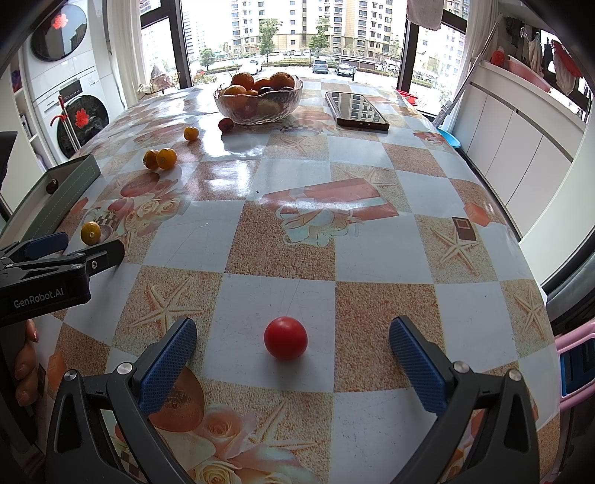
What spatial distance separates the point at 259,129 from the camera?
255 millimetres

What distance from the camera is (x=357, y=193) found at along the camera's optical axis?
175 mm

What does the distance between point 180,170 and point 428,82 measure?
7.303 feet

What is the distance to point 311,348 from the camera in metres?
0.107

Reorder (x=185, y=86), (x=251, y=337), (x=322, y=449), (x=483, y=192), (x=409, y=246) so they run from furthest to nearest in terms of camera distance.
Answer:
1. (x=185, y=86)
2. (x=483, y=192)
3. (x=409, y=246)
4. (x=251, y=337)
5. (x=322, y=449)

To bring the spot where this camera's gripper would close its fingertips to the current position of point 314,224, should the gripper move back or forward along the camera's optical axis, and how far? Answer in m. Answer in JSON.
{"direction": "forward", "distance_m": 0.026}

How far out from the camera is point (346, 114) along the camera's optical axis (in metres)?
0.268

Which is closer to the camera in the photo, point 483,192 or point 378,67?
point 483,192

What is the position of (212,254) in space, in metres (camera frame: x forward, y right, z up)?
(0.141, -0.051, 0.000)

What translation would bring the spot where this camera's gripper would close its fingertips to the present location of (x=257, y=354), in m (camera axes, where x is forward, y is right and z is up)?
(-0.024, -0.018, -0.013)

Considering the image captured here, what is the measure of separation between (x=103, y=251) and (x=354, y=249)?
170 mm

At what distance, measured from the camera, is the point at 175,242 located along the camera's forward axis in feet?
0.486

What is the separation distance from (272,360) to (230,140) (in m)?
0.235

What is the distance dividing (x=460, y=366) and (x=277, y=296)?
0.320 feet

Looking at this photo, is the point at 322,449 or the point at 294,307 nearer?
the point at 322,449

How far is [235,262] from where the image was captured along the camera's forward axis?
138 mm

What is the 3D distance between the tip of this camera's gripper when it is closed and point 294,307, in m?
0.012

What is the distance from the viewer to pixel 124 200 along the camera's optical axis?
0.182 metres

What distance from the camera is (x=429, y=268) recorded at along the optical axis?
0.435 feet

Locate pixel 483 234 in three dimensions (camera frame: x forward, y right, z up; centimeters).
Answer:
(14.7, 16.7, 1.7)

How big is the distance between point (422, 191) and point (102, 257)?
26.2cm

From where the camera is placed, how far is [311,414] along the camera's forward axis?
87mm

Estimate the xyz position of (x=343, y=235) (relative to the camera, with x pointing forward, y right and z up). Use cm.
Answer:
(14.9, 3.4, 1.3)

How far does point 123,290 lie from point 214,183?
0.382 ft

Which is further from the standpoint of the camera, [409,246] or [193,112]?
[193,112]

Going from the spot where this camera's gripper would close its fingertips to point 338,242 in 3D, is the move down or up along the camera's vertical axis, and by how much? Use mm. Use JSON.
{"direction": "up", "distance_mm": 44}

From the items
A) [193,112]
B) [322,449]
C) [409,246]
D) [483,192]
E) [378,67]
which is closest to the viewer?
[322,449]
